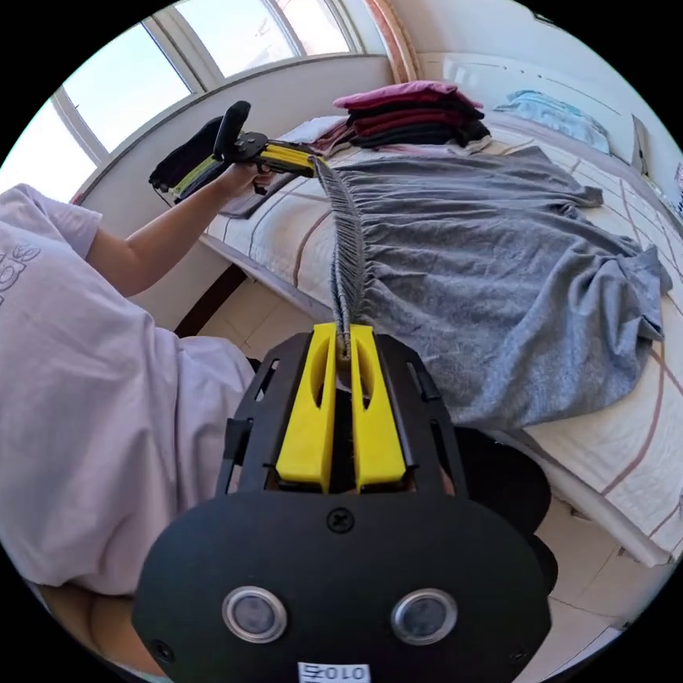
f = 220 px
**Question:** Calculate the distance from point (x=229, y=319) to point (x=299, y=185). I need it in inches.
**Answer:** My estimate is 50.7 inches.

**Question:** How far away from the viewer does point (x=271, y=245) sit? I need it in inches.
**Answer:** It's roughly 20.2 inches from the lens.

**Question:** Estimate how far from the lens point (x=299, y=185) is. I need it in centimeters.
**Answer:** I'd say 57.4 centimeters.

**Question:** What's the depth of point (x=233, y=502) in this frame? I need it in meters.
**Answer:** 0.044 meters from the camera.

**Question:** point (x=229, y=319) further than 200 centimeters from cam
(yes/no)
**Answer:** no

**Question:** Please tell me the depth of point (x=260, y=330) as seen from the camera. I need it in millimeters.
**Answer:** Approximately 1400 millimeters.

